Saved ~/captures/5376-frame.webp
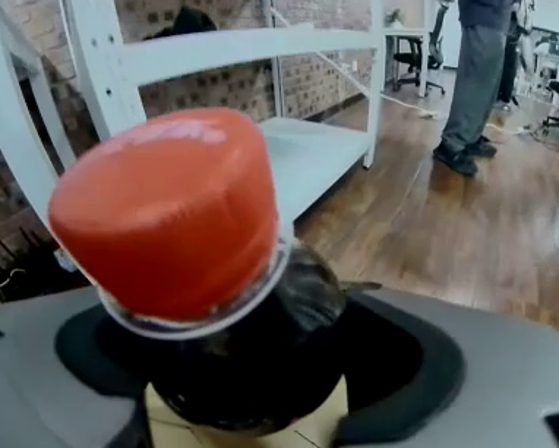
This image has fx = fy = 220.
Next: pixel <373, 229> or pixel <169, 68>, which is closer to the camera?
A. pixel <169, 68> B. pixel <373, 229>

A. pixel <169, 68>

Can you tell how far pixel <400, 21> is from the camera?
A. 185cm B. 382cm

A. 185cm

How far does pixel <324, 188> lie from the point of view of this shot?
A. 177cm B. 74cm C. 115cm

B. 74cm

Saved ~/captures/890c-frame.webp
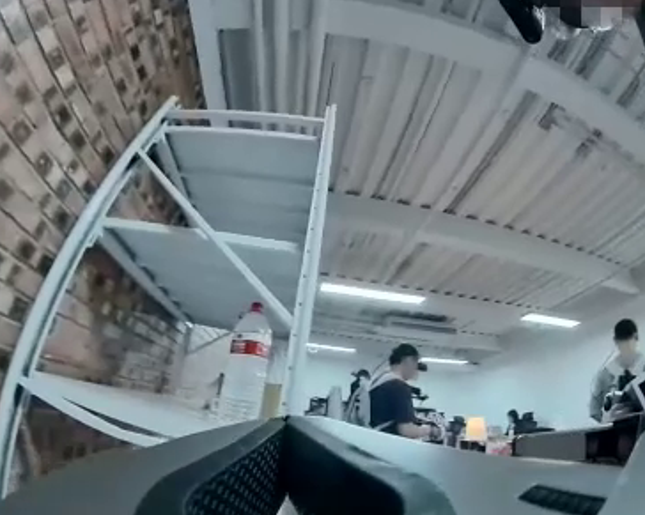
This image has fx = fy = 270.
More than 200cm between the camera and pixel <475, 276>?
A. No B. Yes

B. Yes

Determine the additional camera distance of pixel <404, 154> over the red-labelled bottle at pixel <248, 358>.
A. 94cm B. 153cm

B. 153cm

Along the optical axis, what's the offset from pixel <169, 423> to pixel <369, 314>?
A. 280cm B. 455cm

B. 455cm

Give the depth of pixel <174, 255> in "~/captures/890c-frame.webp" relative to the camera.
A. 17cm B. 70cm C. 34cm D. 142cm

B. 70cm

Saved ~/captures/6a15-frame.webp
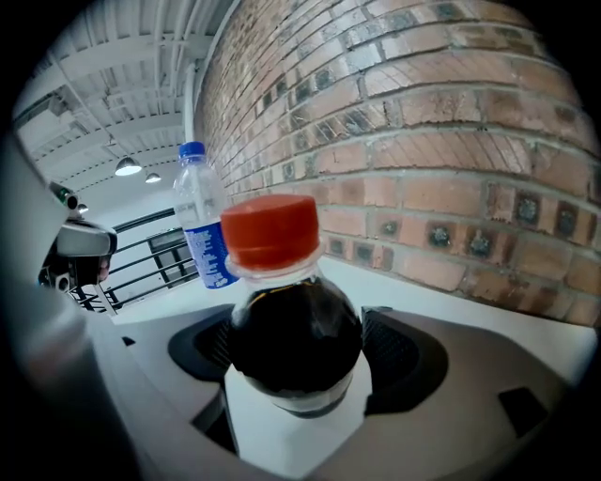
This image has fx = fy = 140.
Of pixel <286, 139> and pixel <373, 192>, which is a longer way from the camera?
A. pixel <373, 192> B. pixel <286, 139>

B. pixel <286, 139>

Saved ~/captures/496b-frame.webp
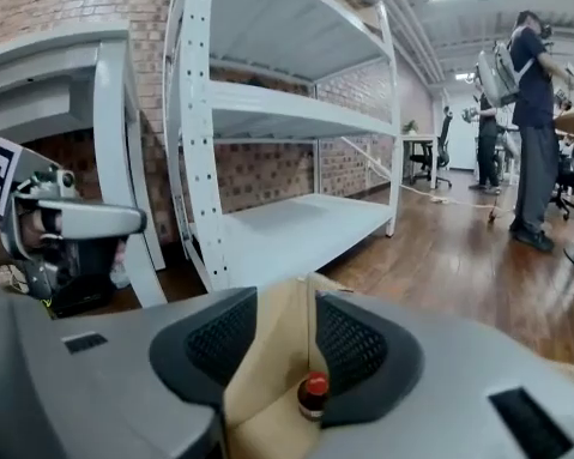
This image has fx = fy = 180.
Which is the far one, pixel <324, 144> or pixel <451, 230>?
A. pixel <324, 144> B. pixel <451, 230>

A. pixel <324, 144>

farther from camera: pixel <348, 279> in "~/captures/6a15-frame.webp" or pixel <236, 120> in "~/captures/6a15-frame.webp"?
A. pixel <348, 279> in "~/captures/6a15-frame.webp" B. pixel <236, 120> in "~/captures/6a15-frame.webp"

B. pixel <236, 120> in "~/captures/6a15-frame.webp"

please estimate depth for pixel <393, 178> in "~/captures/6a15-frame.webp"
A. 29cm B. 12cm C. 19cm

C. 19cm

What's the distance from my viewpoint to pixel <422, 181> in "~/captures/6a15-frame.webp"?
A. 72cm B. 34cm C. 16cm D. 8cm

C. 16cm

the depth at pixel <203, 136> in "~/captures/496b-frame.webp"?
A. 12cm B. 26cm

B. 26cm

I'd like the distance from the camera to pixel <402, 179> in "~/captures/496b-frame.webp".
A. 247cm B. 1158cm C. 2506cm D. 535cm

A. 247cm

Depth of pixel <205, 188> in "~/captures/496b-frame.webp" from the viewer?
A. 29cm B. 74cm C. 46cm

A. 29cm

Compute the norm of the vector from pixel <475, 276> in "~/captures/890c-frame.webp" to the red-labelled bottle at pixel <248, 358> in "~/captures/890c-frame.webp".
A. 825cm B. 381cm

B. 381cm

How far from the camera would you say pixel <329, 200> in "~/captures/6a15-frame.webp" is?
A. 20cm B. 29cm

B. 29cm

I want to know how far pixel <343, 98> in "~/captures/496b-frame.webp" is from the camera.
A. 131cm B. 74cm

A. 131cm

